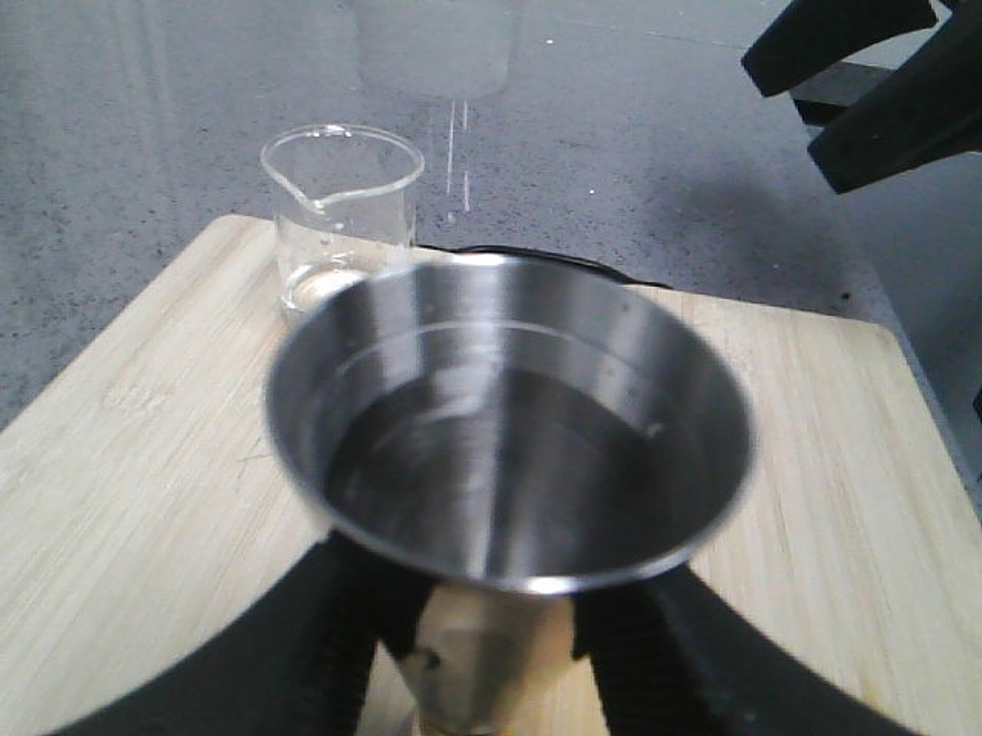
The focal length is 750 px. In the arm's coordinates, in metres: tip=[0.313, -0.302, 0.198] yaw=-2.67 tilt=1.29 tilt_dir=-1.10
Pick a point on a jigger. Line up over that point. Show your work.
Jigger: at (523, 440)
Going straight down, the gripper lands at: (489, 552)
Gap right in the picture: about 0.004 m
Gap up in the picture: about 0.003 m
Picture right, in the arm's axes = (cos(yaw), sin(yaw)) = (cos(-2.67), sin(-2.67)) = (-0.891, -0.454)
Picture up, in the arm's axes = (-sin(yaw), cos(yaw)) = (0.454, -0.891)
Move = gap right * picture right + gap up * picture up = 0.004 * (-0.891, -0.454) + 0.003 * (0.454, -0.891) = (-0.002, -0.004) m
Target = tip + move = (0.313, -0.302) + (-0.002, -0.004) = (0.311, -0.306) m
Length of the move = sqrt((-0.002)^2 + (-0.004)^2) = 0.004 m
Lined up to begin with (within 0.02 m)? 0.004 < 0.02, so yes
